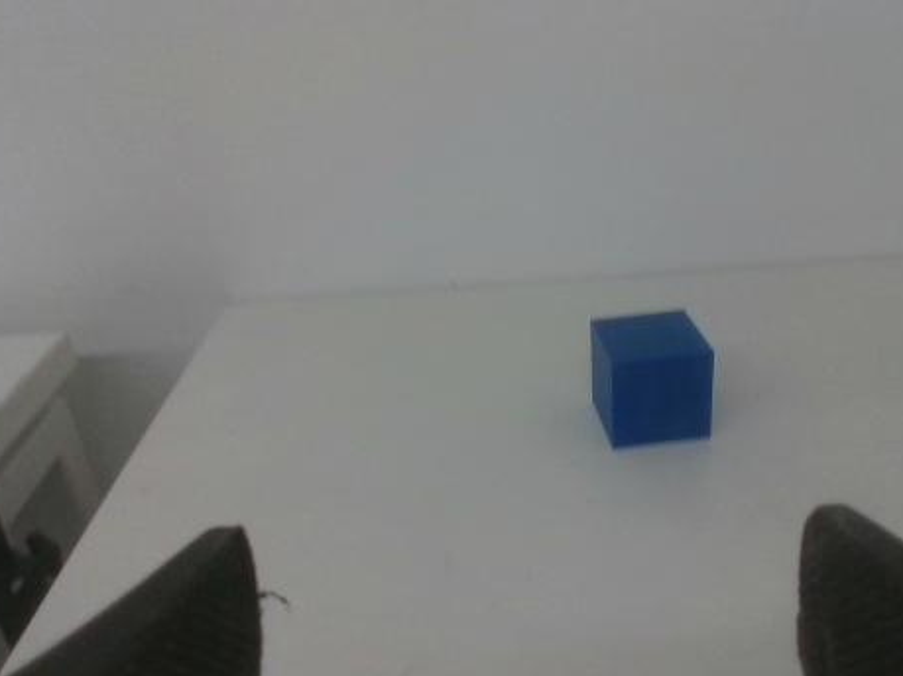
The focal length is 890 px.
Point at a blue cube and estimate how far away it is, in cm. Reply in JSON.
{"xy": [650, 346], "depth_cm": 43.2}
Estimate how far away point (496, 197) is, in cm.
62.5
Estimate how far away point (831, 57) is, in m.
0.581
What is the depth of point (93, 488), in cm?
67.6
